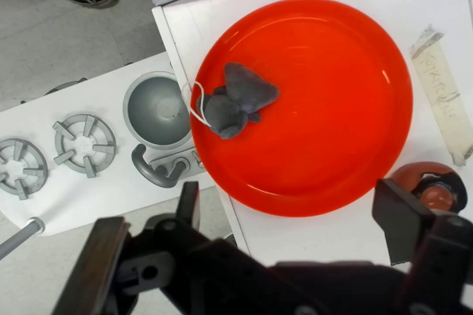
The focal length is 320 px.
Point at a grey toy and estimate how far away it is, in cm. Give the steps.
Pixel: (248, 93)
Opposite edges: (215, 133), (256, 73)
Span in pixels = sqrt((256 - 215)**2 + (133 - 73)**2) = 73 px
Real span ~ 5.9 cm
Distance from the camera = focal length * real span / span in pixels = 320 * 5.9 / 73 = 25.9 cm
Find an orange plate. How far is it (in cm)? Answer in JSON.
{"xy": [305, 160], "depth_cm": 29.4}
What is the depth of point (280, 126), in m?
0.291
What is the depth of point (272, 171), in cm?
29.8
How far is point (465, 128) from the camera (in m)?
0.277
